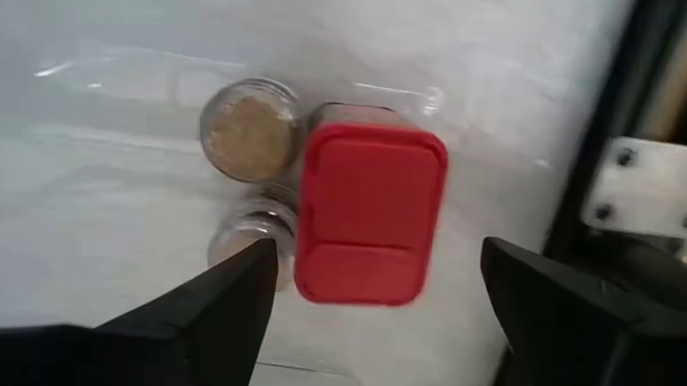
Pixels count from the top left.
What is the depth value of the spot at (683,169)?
Approximately 7.3 inches.
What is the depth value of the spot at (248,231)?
Approximately 6.5 inches.
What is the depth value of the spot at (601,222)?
Approximately 7.5 inches.
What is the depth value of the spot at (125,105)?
Approximately 7.3 inches.
